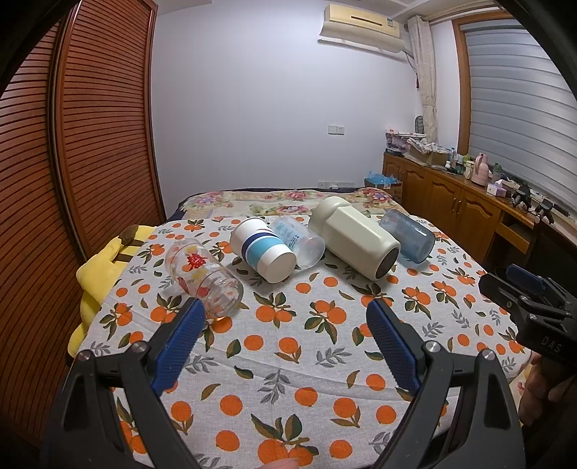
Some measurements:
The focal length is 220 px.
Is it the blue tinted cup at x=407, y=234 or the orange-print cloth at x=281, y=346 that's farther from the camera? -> blue tinted cup
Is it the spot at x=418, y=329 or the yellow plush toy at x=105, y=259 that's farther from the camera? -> yellow plush toy at x=105, y=259
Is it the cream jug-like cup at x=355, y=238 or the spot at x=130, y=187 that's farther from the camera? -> spot at x=130, y=187
